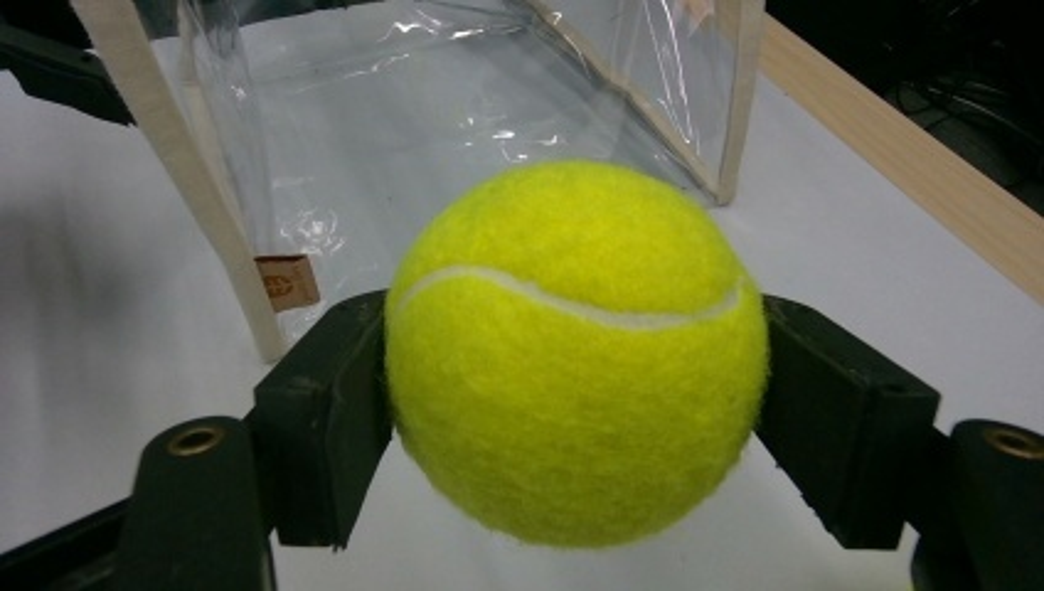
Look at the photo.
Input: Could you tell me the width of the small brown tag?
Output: 1.6cm
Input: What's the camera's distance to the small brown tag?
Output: 19.6cm
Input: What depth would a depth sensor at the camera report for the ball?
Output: 6.9cm
